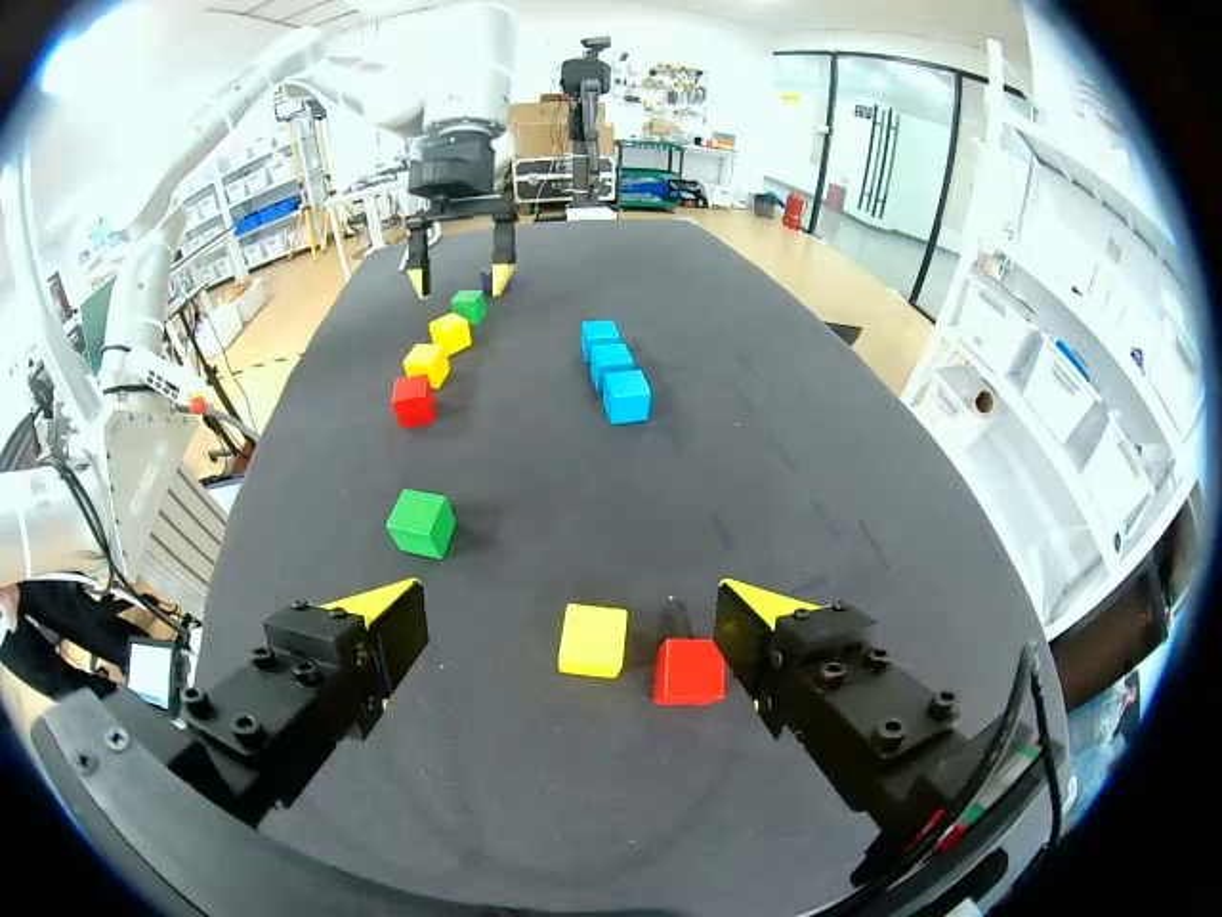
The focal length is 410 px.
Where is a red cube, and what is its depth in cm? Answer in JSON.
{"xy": [690, 679], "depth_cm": 16.0}
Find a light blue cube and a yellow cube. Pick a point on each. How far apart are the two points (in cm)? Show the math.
Light blue cube: at (625, 390), depth ≈ 30.3 cm
Yellow cube: at (596, 631), depth ≈ 17.7 cm
Gap in the image plane ≈ 13.2 cm
Depth gap = 30.3 - 17.7 = 12.6 cm
Straight-line distance = √(gap in the image plane² + depth gap²) = √(13.2² + 12.6²) = 18.2 cm
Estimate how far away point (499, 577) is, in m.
0.228
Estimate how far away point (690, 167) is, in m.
3.652
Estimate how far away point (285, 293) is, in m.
2.433
